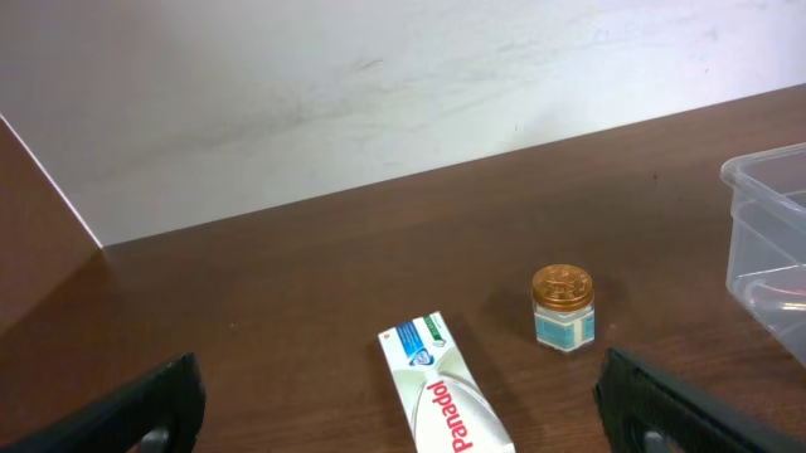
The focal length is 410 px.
[INFO] end effector line-up move for the white Panadol box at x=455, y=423 (meters): 0.03 to the right, 0.13 down
[INFO] measured fingertip distance to the small gold-lidded jar (meters): 0.21
[INFO] the white Panadol box distance along gripper axis (meters): 0.09
